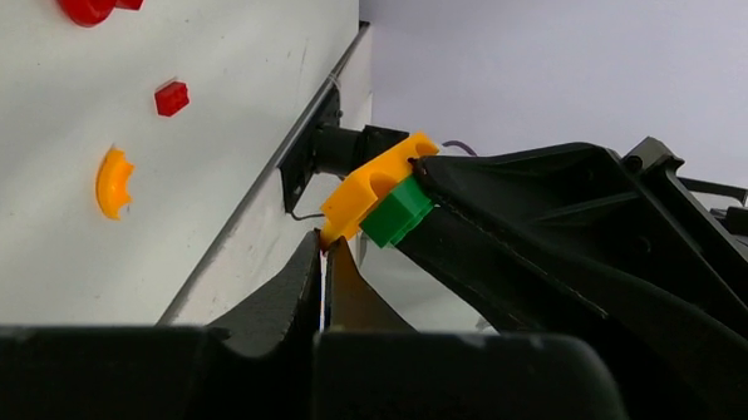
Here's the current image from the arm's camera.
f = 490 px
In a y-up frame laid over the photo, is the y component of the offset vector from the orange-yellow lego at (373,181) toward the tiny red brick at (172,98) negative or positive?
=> Positive
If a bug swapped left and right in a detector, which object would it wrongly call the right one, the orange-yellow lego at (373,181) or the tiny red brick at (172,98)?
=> The tiny red brick
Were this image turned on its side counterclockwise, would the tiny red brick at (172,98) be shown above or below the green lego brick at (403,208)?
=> Below
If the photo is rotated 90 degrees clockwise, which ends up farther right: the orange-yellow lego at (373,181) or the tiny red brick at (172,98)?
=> The tiny red brick
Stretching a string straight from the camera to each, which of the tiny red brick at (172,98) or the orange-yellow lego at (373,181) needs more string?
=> The tiny red brick
